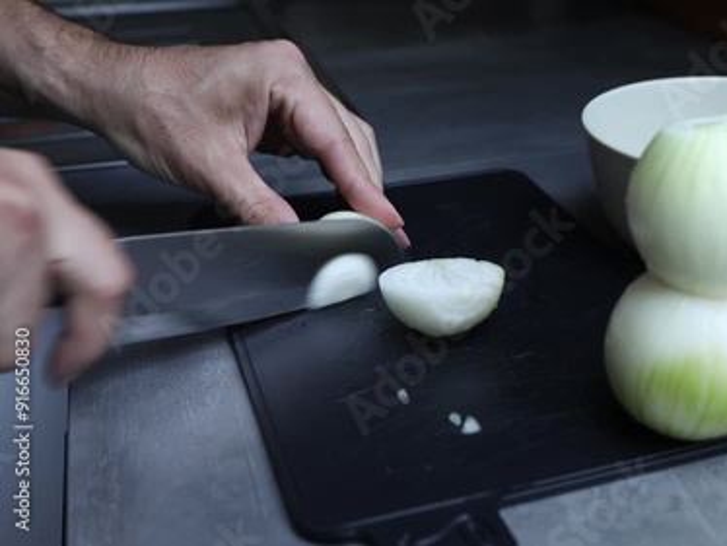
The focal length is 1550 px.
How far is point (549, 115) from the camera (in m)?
1.188
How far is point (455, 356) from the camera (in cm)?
80.5
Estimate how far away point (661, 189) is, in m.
0.695
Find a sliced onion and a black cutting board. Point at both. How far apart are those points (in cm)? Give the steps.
Sliced onion: pixel (442, 294), depth ≈ 79.6 cm
Black cutting board: pixel (471, 374), depth ≈ 79.0 cm
Difference in the image plane ≈ 4.3 cm
Depth difference = 79.6 - 79.0 = 0.6 cm
Straight-line distance = √(difference in the image plane² + depth difference²) = √(4.3² + 0.6²) = 4.3 cm
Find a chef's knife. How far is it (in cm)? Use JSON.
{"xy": [236, 273], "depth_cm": 82.0}
